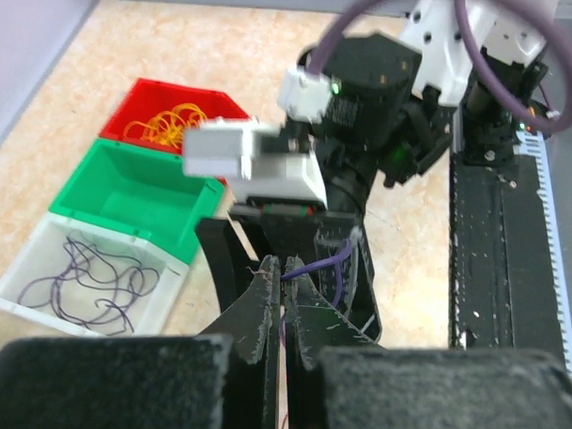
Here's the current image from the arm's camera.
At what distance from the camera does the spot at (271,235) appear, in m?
Roughly 0.232m
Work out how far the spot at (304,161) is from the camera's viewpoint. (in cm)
Roughly 19.5cm
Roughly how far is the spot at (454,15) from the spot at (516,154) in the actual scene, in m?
Roughly 0.370m
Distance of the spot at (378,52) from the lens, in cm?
Roughly 24.5cm
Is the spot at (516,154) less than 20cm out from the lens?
No
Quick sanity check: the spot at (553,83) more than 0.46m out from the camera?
Yes
